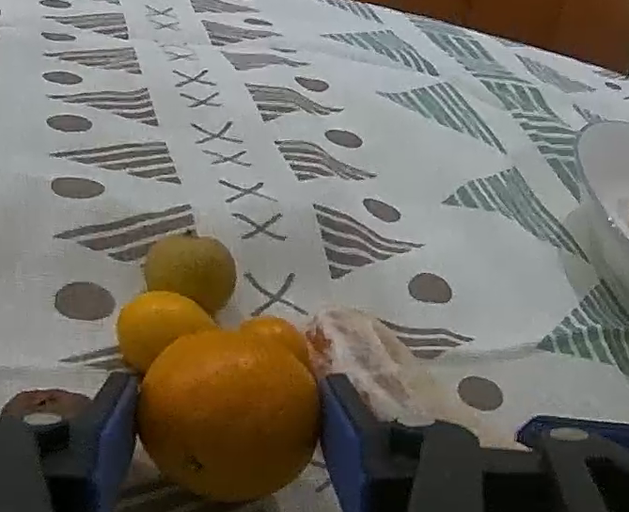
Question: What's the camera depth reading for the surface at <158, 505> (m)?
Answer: about 0.162 m

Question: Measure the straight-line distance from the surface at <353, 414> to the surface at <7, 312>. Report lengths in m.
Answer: about 0.120 m

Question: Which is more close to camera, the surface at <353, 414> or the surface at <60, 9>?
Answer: the surface at <353, 414>

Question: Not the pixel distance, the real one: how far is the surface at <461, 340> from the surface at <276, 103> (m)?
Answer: about 0.146 m

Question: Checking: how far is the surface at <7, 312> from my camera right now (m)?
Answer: about 0.192 m

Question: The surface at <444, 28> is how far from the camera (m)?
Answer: about 0.537 m

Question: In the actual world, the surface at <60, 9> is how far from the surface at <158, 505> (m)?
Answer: about 0.300 m

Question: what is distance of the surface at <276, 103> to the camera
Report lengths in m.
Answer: about 0.325 m

